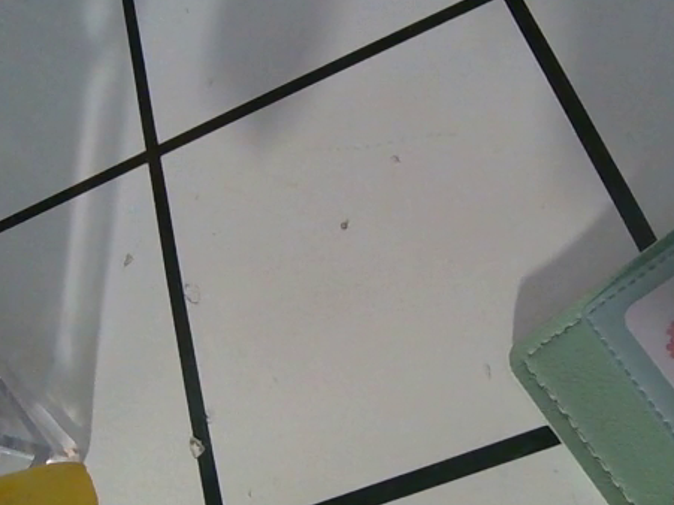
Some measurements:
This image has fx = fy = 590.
**Question:** If this picture were projected onto a translucent screen, which side would the card holder at pixel (604, 389) be on for someone watching from behind it: right or left?
Options: left | right
**Answer:** left

**Question:** Which image half, left or right, should the arm drop a lid in so it shares a side with the part of the card holder at pixel (604, 389)?
Options: left | right
**Answer:** right

